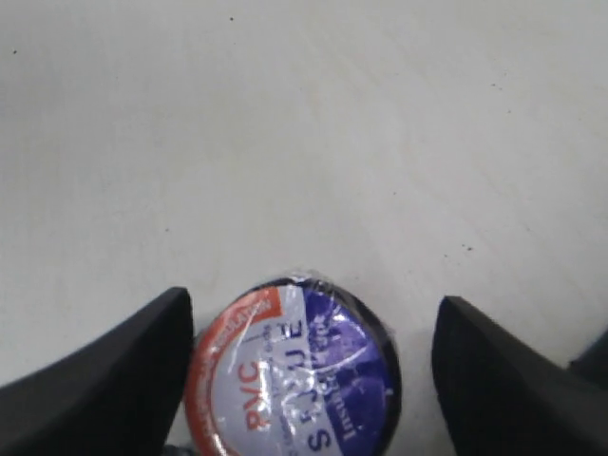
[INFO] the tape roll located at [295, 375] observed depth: 10.0 centimeters
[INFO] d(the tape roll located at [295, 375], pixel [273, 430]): 1.1 centimeters
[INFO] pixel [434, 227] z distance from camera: 15.1 centimeters
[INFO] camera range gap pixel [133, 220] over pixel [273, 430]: 5.8 centimeters
